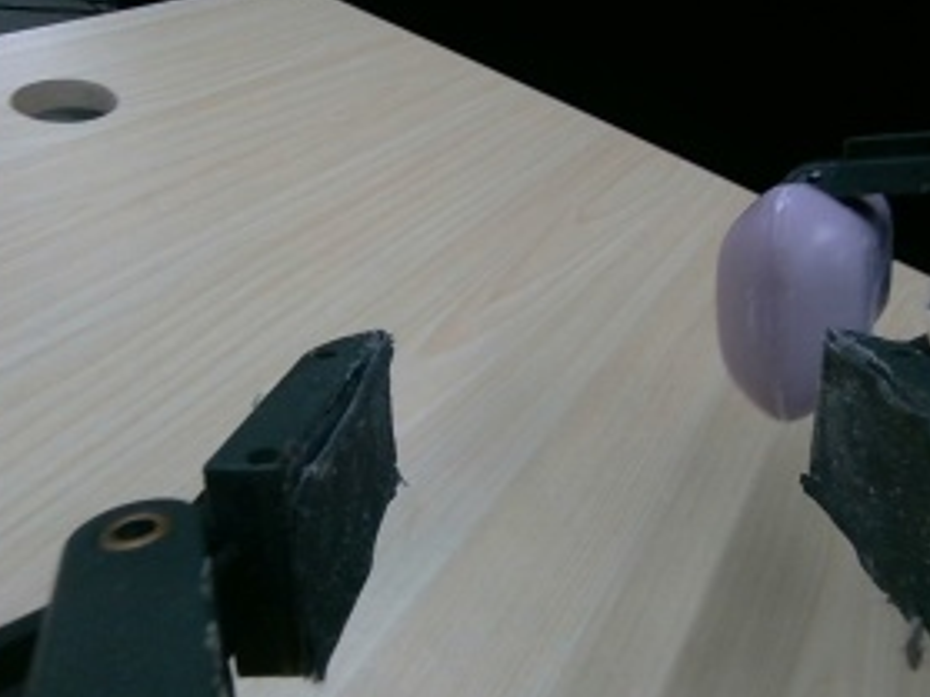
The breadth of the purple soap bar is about 3.5 cm.
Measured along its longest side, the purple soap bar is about 4.9 cm.
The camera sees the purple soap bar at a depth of 14.8 cm.
